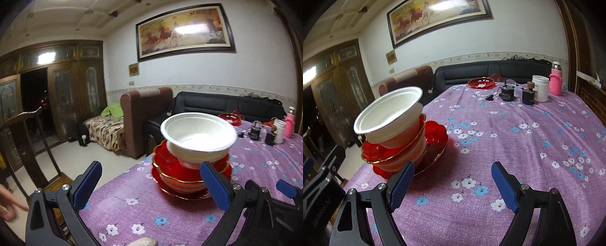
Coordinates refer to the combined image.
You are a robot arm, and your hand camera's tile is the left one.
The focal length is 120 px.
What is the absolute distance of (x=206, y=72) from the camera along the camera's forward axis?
60.40 inches

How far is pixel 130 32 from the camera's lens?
203.6cm

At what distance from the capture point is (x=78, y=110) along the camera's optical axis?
8.390ft

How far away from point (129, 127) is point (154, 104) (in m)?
0.484

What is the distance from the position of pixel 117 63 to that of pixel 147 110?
6.465 feet

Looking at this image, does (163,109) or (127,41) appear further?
(127,41)

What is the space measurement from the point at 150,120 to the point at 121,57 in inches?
79.68

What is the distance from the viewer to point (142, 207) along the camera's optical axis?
0.657 feet

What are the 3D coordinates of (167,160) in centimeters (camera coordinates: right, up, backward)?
(3.4, -7.4, -25.0)

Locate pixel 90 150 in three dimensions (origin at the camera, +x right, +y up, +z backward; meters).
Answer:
(-1.132, -0.424, -1.927)

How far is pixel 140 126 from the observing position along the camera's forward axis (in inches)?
58.88

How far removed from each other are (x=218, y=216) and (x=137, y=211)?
0.166 m

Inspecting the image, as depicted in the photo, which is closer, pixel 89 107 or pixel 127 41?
pixel 127 41

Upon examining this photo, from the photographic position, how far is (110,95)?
3.097 metres

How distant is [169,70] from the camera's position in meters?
1.893

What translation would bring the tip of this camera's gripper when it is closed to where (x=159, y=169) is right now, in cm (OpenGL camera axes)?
(1.5, -3.9, -6.5)

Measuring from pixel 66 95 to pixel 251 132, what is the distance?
321.9 cm

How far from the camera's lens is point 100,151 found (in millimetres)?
1863

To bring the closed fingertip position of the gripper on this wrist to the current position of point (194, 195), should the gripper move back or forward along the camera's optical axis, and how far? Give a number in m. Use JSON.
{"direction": "forward", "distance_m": 0.052}

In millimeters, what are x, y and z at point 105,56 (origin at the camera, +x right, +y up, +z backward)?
(-1343, 2073, -2769)

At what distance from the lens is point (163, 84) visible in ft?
6.754

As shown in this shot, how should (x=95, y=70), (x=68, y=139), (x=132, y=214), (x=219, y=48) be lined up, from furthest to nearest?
(x=95, y=70)
(x=68, y=139)
(x=219, y=48)
(x=132, y=214)

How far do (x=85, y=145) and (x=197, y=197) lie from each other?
2.386m

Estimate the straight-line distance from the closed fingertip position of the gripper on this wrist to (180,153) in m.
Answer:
0.069

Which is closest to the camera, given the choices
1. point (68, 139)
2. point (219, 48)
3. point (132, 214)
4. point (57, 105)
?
point (132, 214)

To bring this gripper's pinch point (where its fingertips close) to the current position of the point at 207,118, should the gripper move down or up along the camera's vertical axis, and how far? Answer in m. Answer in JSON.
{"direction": "up", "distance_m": 0.055}

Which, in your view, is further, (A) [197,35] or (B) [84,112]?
(B) [84,112]
